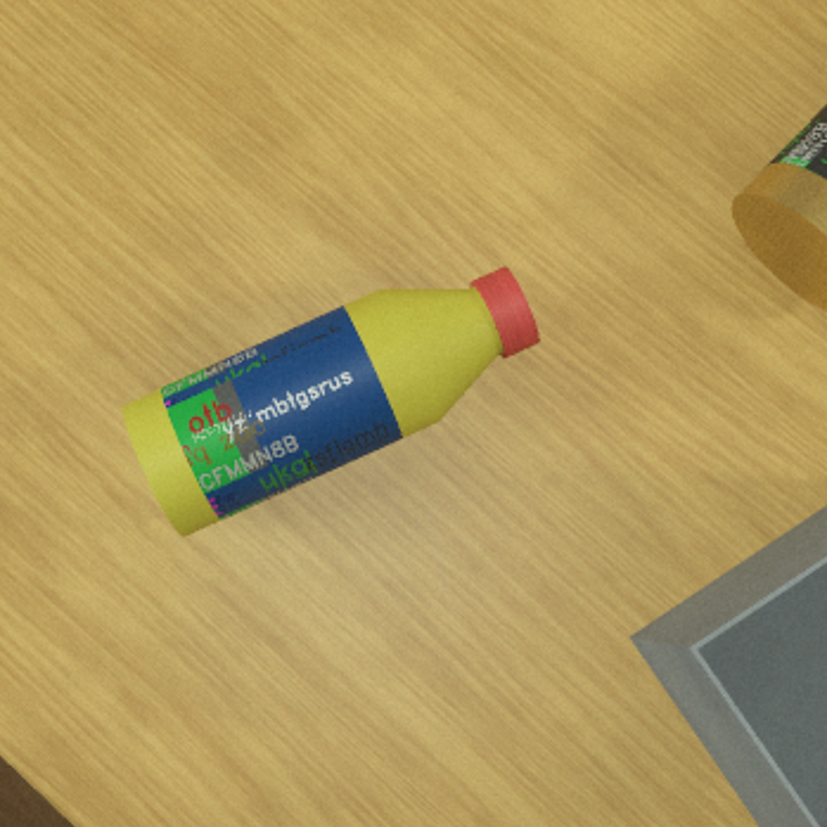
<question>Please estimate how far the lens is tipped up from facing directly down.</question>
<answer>8 degrees.</answer>
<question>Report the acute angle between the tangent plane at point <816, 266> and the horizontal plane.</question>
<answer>90 degrees.</answer>
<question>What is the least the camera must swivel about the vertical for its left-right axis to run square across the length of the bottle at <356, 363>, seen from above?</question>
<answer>64 degrees.</answer>
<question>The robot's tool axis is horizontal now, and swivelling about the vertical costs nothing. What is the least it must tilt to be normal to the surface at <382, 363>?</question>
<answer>84 degrees.</answer>
